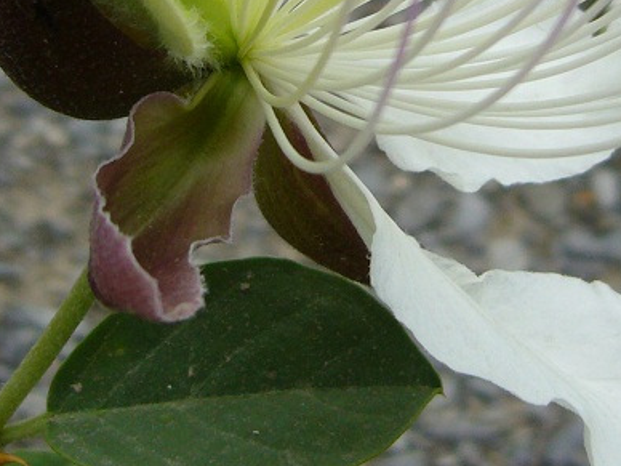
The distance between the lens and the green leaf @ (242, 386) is one hundred seventeen millimetres.
